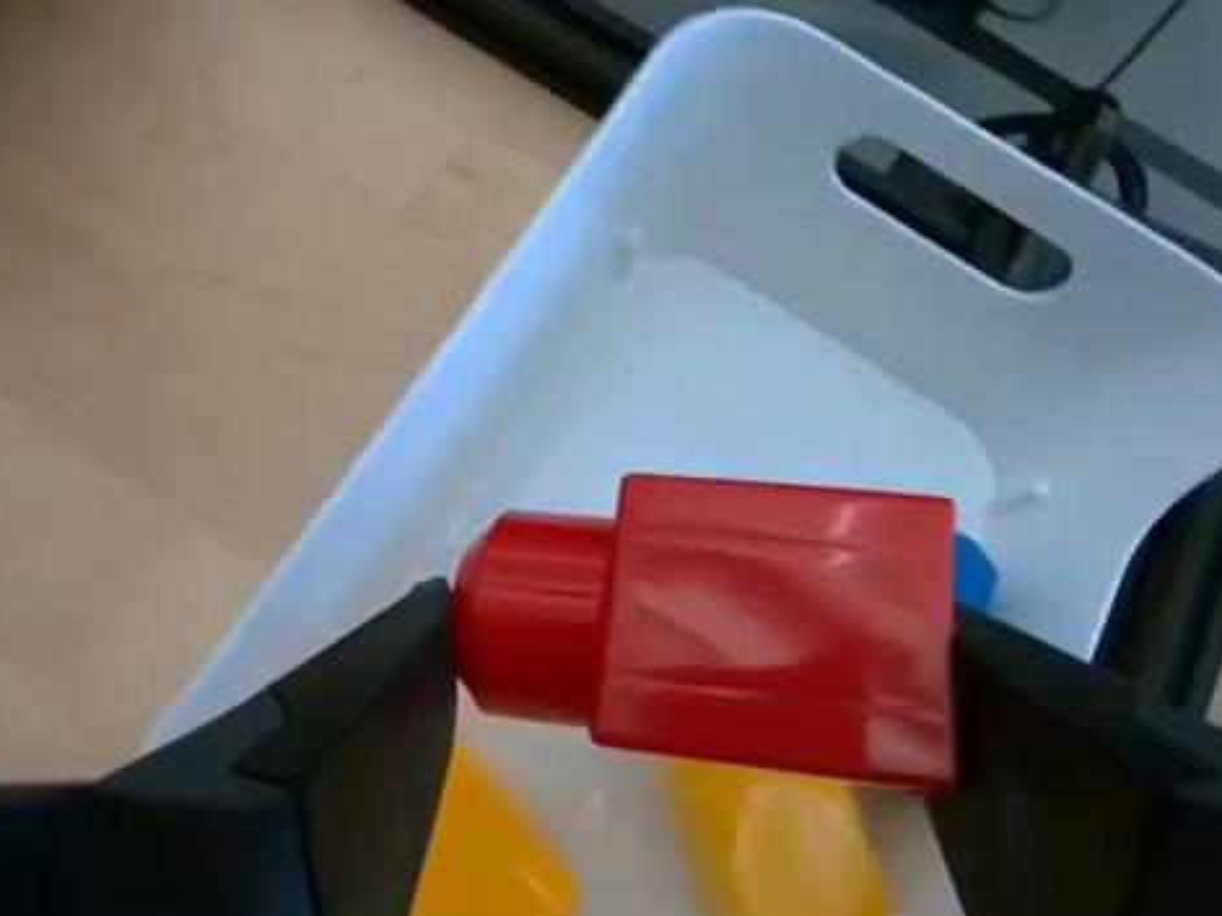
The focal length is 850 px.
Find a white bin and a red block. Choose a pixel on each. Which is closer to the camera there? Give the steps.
White bin: at (727, 328), depth ≈ 24.0 cm
Red block: at (722, 624), depth ≈ 9.0 cm
Depths: 9.0 < 24.0
Answer: red block
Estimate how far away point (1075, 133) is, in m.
0.240
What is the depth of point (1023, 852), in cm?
7.7
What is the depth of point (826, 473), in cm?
23.2
